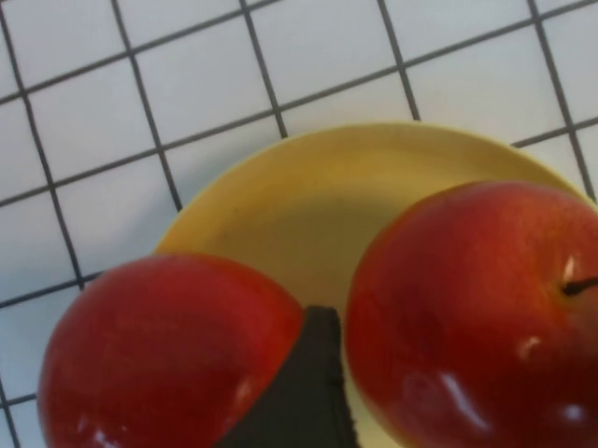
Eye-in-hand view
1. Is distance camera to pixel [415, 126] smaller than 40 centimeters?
Yep.
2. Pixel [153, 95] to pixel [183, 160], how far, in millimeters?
29 millimeters.
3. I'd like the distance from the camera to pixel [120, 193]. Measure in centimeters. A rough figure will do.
23 centimeters.
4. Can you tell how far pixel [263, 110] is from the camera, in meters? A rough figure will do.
0.22 meters.
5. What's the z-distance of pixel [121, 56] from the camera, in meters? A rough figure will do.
0.23 meters.
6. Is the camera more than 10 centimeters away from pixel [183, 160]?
Yep.
